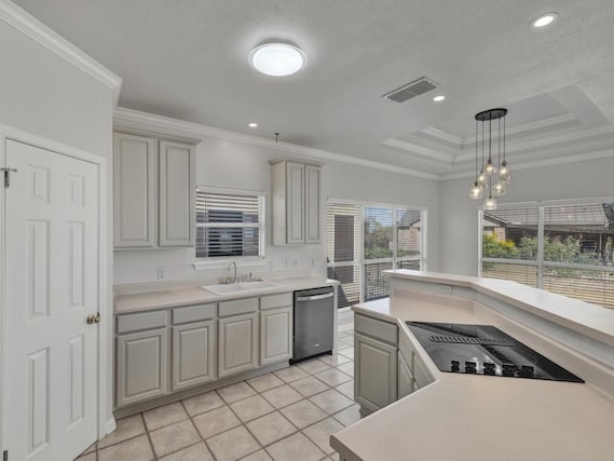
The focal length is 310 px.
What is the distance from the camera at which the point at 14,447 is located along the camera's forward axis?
1695mm

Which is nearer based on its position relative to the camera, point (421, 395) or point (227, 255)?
point (421, 395)

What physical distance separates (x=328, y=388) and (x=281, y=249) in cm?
180

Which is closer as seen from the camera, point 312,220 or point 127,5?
point 127,5

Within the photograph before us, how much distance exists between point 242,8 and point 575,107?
3539mm

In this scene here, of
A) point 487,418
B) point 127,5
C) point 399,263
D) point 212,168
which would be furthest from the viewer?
point 399,263

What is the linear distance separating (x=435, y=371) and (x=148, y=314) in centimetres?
227

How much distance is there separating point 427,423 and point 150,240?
2.72m

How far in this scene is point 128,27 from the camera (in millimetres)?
1842

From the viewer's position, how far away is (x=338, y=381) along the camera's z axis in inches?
129

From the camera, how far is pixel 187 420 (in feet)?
8.41

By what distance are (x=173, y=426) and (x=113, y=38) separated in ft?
9.33

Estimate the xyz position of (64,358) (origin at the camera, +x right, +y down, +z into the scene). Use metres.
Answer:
(-1.60, 0.84, 2.00)

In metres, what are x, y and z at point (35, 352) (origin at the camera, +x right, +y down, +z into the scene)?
(-1.63, 0.73, 1.81)

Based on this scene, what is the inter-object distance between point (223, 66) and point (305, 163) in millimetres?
1911

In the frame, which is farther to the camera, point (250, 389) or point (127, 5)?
point (250, 389)

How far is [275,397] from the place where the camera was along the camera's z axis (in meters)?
2.94

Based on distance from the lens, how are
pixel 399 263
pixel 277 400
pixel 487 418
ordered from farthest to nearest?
pixel 399 263
pixel 277 400
pixel 487 418

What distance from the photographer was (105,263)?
7.60ft

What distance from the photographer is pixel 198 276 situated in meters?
3.53

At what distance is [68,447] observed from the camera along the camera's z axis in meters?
2.02

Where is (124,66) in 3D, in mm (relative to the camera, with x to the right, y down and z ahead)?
(-1348, -1209, 2259)

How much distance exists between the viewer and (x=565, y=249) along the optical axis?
4.97 m
